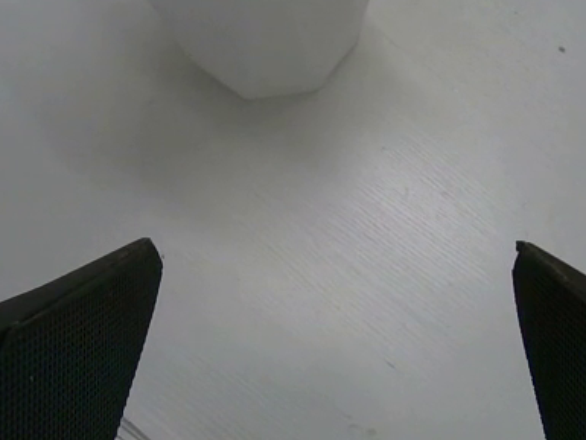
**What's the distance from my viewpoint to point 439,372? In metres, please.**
Approximately 0.470m.

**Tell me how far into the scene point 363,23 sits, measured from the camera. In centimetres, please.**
Approximately 49.6cm.

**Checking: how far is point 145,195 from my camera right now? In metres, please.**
Approximately 0.513m.

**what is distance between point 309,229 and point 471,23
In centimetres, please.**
Approximately 24.5cm.

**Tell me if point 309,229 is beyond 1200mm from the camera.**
No.

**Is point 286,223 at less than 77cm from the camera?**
Yes.

